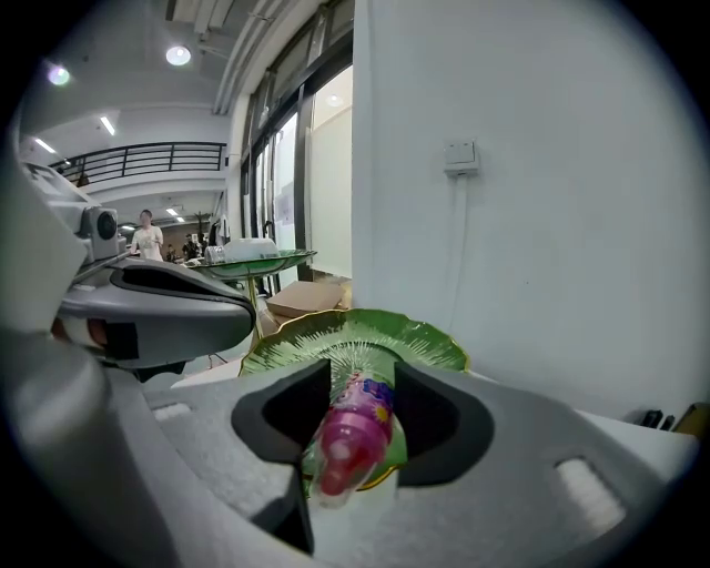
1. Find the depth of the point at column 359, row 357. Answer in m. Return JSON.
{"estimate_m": 0.174}
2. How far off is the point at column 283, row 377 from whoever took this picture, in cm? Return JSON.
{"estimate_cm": 7.8}
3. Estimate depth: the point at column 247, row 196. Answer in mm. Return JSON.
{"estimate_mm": 2573}
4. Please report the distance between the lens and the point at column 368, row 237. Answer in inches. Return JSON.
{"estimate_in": 21.8}
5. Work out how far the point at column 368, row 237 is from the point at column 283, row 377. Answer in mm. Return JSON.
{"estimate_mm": 520}
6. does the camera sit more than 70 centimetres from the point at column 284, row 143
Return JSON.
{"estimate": true}
